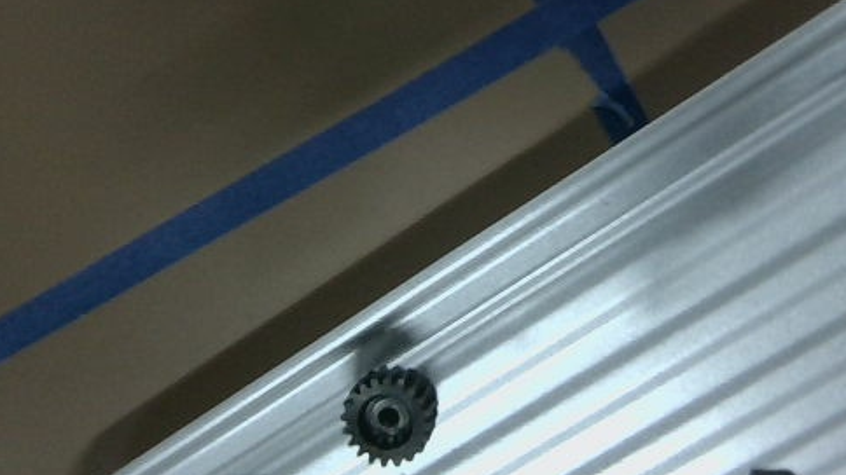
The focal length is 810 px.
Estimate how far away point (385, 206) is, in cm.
19.5
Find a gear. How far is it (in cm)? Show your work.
Pixel: (388, 416)
Endpoints: (359, 445), (427, 378)
Size in the image = √((427 − 359)² + (445 − 378)²) = 95 px
Actual size ≈ 2.2 cm
Distance from the camera = focal length × actual size ÷ size in the image = 810 × 2.2 ÷ 95 = 18.8 cm
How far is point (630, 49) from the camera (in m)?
0.18
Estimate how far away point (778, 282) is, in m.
0.19
